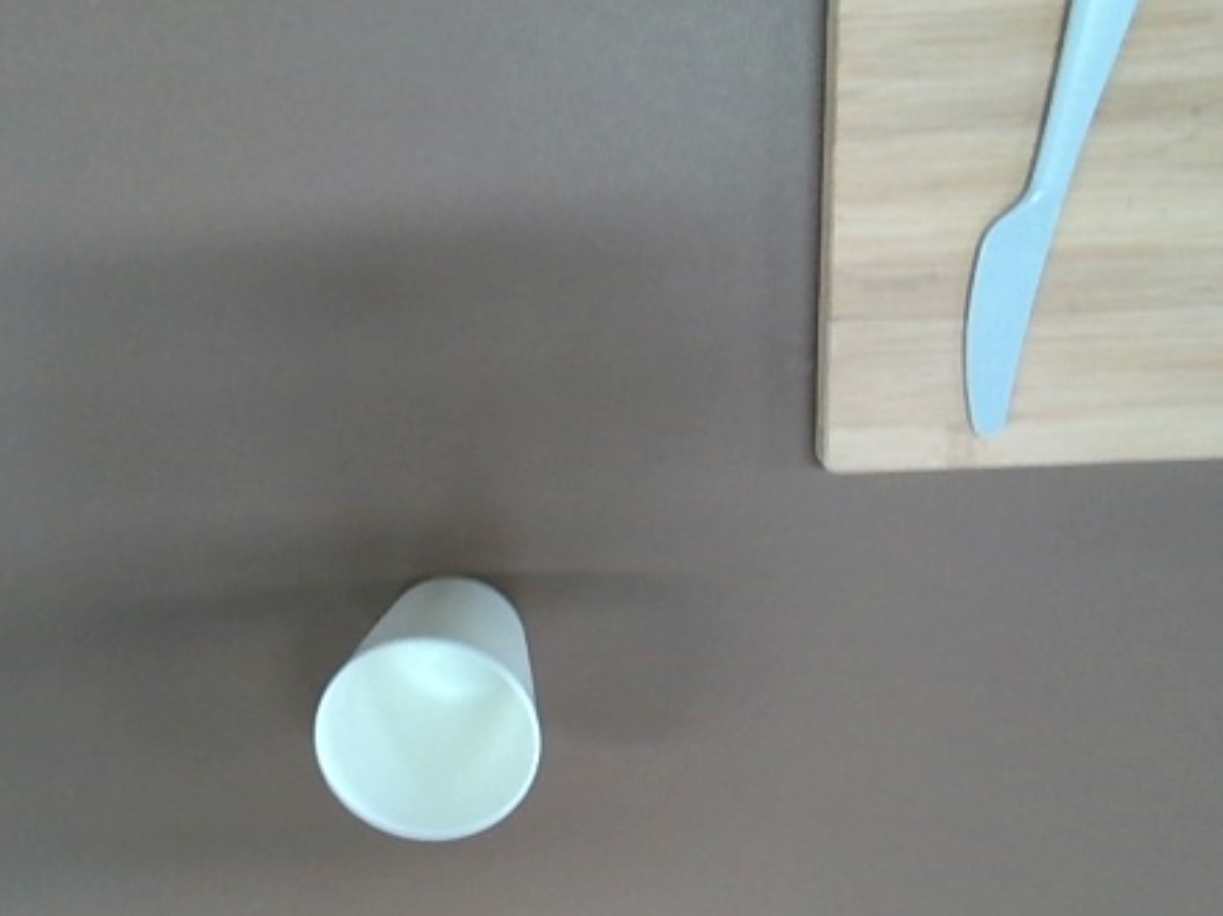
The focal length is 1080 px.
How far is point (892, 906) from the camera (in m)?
0.47
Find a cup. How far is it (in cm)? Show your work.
Pixel: (428, 738)
Opposite edges: (319, 709), (534, 709)
Size in the image = 534 - 319 = 215 px
Real size: about 7.5 cm
Distance = focal length * real size / size in the image = 1080 * 7.5 / 215 = 37.7 cm
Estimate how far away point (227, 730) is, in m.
0.45
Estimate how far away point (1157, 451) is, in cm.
38.7
